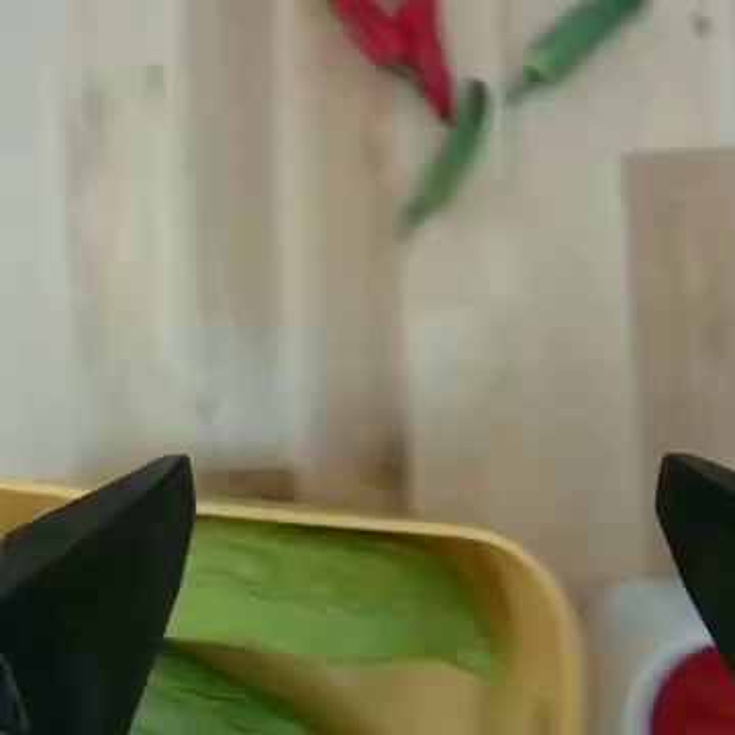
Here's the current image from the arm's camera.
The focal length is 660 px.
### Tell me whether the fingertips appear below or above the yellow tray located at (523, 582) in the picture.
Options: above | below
above

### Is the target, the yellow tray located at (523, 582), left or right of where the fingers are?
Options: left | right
right

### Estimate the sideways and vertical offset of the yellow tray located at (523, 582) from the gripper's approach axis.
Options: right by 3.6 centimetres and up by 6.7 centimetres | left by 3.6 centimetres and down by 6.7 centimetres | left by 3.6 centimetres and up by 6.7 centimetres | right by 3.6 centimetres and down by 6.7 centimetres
right by 3.6 centimetres and down by 6.7 centimetres

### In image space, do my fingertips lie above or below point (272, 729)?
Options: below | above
above

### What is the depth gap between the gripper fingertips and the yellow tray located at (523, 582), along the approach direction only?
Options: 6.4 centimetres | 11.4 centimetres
6.4 centimetres

